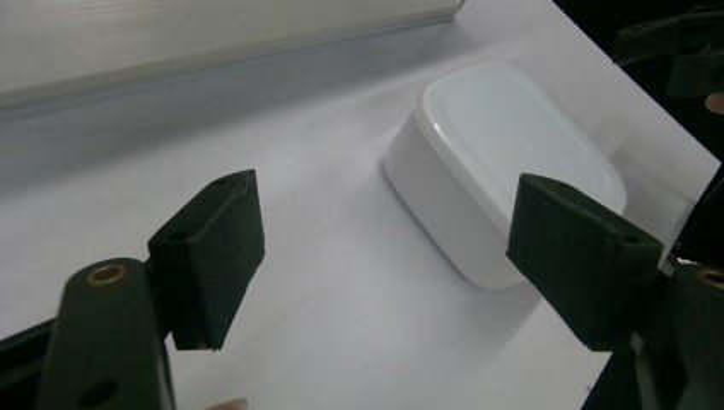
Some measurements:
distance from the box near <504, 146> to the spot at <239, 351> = 16.9 cm
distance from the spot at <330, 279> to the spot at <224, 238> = 11.8 cm
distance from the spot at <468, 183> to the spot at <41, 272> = 19.2 cm
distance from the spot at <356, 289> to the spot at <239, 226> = 11.7 cm
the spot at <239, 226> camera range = 9.2 cm
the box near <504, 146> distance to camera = 20.3 cm
